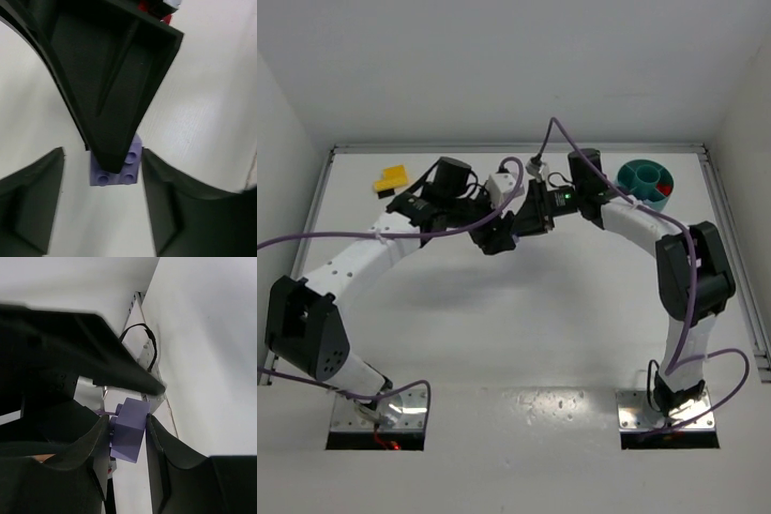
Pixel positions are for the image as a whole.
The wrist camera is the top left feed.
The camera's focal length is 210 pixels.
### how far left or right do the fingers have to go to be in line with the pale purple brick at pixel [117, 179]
0.010 meters to the right or so.

